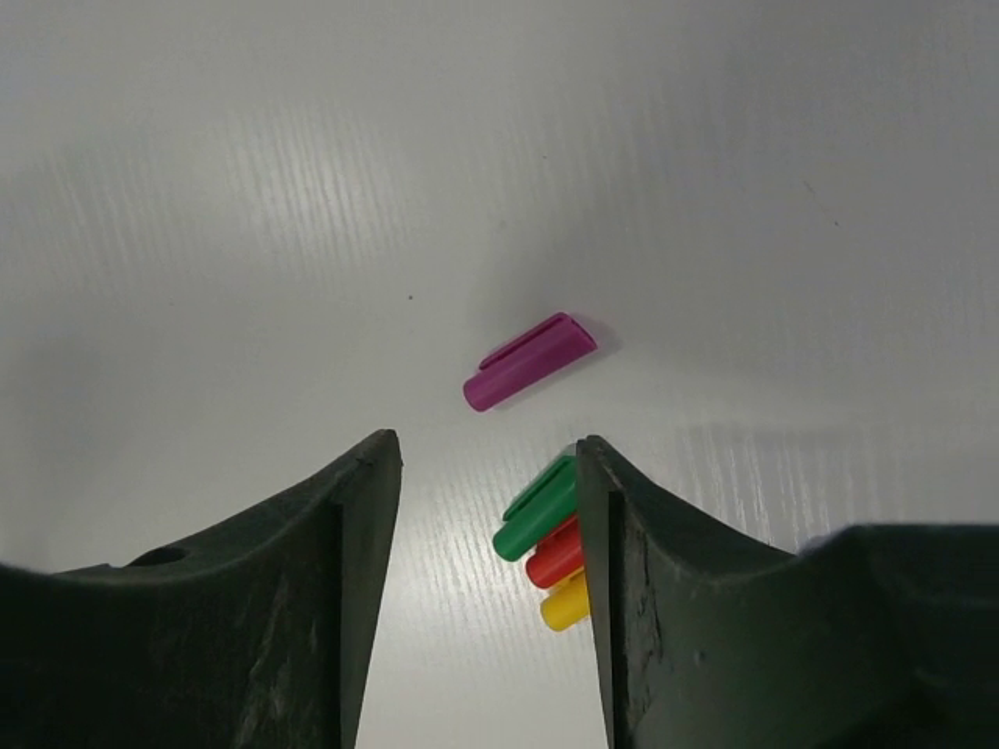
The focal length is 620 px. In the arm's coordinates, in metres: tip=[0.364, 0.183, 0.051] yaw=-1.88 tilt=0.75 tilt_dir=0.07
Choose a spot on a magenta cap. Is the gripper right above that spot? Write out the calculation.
Magenta cap: pixel (553, 344)
Spot straight below the gripper: (545, 400)
Error right in the picture ≈ 0.003 m
Error up in the picture ≈ 0.019 m
Picture right, in the arm's axes = (cos(yaw), sin(yaw)) = (cos(-1.88), sin(-1.88)) = (-0.304, -0.953)
Picture up, in the arm's axes = (-sin(yaw), cos(yaw)) = (0.953, -0.304)
Move = error right * picture right + error up * picture up = 0.003 * (-0.304, -0.953) + 0.019 * (0.953, -0.304) = (0.017, -0.009) m
Goal = tip + move = (0.364, 0.183) + (0.017, -0.009) = (0.381, 0.174) m
Distance to move = sqrt(0.017^2 + (-0.009)^2) = 0.019 m
Lined up (within 0.02 m)? 0.019 < 0.02, so yes
